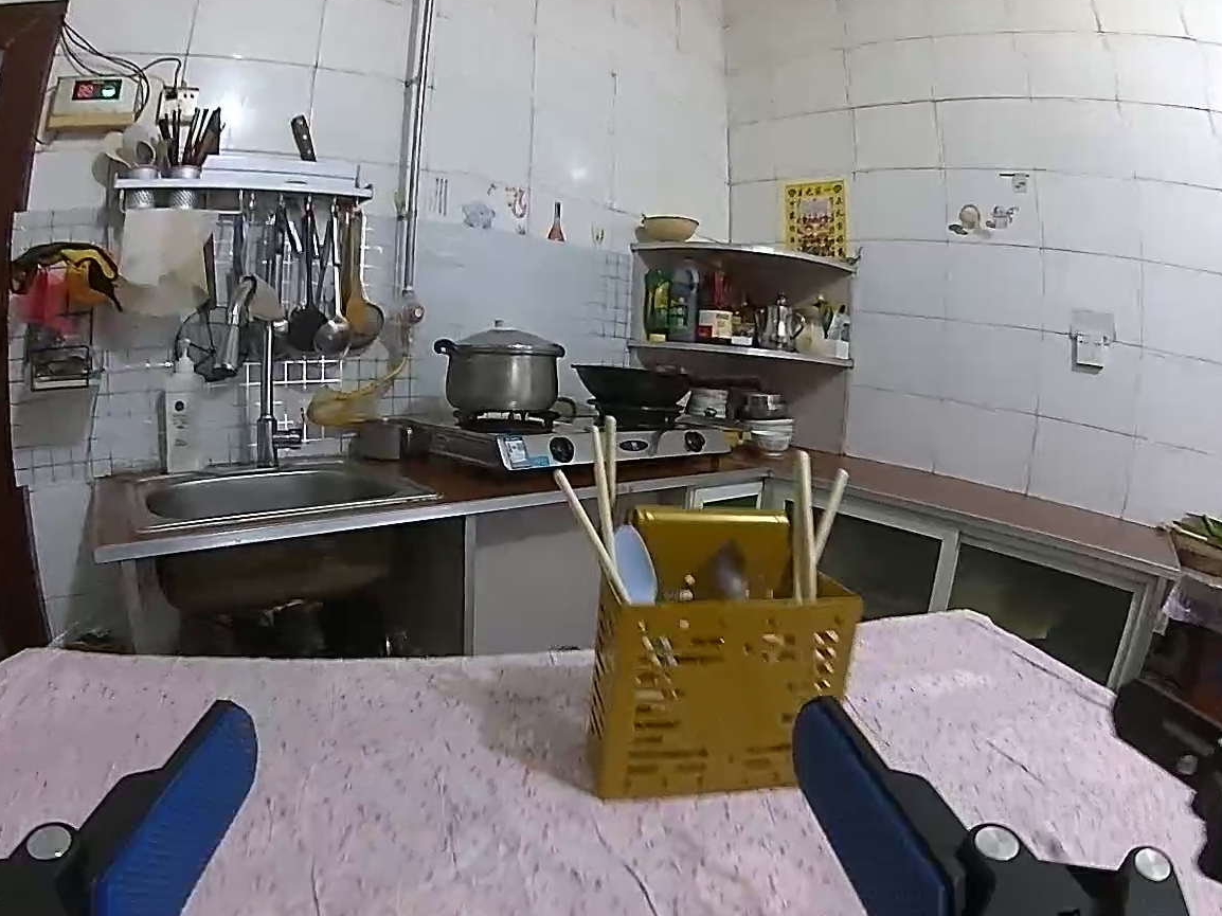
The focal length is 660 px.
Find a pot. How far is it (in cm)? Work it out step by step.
Pixel: (506, 372)
Edge pixels: (446, 374), (558, 367)
Span in the image = √((558 − 446)² + (374 − 367)²) = 112 px
Actual span ≈ 23.8 cm
Distance from the camera = focal length × actual span ÷ span in the image = 660 × 23.8 ÷ 112 = 140.2 cm
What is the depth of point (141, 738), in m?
0.384
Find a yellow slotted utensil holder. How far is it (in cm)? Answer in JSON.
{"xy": [721, 696], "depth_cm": 35.4}
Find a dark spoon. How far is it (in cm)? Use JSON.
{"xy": [726, 575], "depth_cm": 40.0}
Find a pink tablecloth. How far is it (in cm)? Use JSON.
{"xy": [437, 908], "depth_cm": 27.5}
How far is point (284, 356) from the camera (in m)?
1.341
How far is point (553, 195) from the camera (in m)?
1.742
